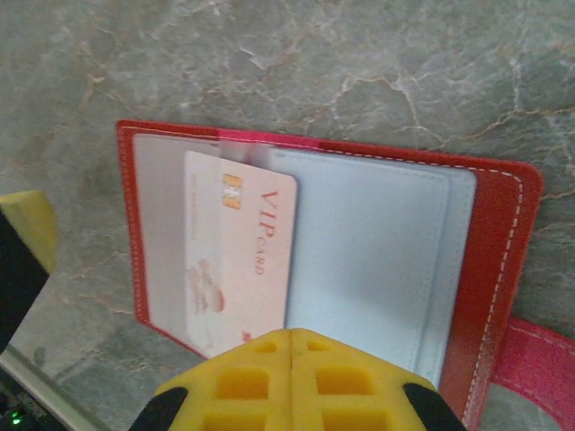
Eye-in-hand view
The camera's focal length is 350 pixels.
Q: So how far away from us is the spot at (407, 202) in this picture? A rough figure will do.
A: Estimated at 10 centimetres.
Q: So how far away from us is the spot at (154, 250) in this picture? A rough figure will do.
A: Estimated at 17 centimetres.
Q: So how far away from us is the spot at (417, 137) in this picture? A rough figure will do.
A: Estimated at 10 centimetres.
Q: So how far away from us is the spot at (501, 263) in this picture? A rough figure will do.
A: Estimated at 9 centimetres.
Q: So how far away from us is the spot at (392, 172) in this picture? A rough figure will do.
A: Estimated at 10 centimetres.
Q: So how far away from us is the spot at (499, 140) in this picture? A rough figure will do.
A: Estimated at 9 centimetres.
